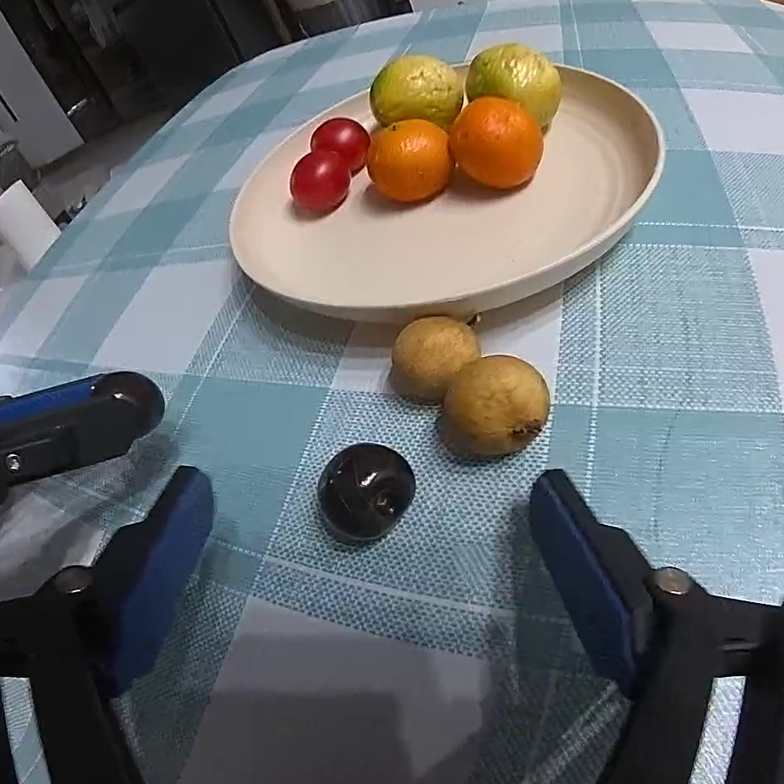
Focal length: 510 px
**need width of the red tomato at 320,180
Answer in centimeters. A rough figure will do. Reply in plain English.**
Looks like 3 cm.

